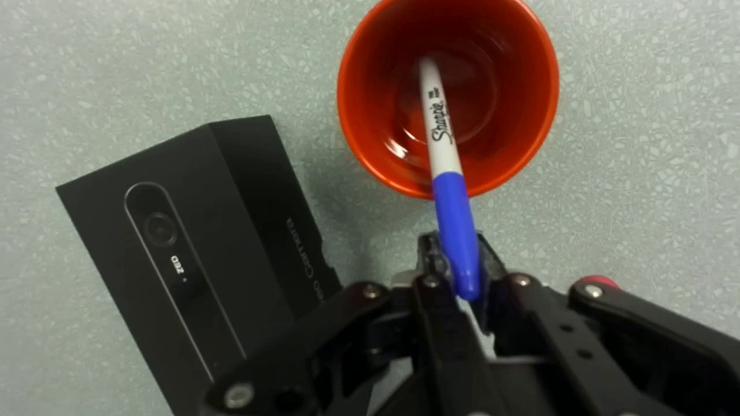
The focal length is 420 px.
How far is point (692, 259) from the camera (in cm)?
25.2
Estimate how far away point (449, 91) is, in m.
0.236
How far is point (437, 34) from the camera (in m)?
0.211
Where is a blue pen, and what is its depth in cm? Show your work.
Location: (458, 236)
Edges: (432, 181), (463, 176)
Size in the image = √((463 - 432)² + (181 - 176)²) = 31 px
True size ≈ 1.2 cm
Distance = focal length · true size / size in the image = 420 · 1.2 / 31 = 16.3 cm
